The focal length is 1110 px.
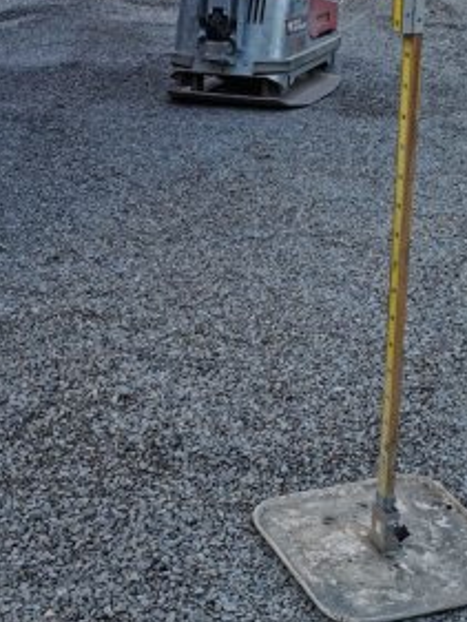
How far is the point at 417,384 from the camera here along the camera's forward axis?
3.79m

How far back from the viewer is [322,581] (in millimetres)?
2750

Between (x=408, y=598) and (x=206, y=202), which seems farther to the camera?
(x=206, y=202)

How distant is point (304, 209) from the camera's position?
5479 mm

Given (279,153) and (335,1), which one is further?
(335,1)

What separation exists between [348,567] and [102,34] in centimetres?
726

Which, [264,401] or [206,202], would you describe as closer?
[264,401]

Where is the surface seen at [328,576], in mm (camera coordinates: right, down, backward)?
(230, 645, -2772)

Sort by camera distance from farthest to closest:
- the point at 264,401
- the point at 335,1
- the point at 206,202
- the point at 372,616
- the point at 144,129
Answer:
1. the point at 335,1
2. the point at 144,129
3. the point at 206,202
4. the point at 264,401
5. the point at 372,616

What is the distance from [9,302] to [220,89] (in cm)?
385

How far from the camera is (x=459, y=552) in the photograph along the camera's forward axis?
2.91 meters

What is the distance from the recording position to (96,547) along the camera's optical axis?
286cm

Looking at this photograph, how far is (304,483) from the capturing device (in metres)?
3.22

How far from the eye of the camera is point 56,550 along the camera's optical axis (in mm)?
2845

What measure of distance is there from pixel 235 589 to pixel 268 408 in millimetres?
937

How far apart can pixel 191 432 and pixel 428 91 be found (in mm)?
5225

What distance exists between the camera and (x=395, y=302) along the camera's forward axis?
2674 mm

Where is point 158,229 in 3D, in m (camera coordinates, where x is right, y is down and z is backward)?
(-0.35, -0.38, -5.12)

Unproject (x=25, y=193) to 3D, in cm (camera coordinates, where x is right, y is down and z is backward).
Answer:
(-104, -59, -550)

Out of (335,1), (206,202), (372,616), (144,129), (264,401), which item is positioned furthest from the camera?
(335,1)

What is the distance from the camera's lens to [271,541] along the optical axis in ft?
9.50

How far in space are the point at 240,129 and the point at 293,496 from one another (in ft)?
13.4

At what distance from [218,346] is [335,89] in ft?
14.5
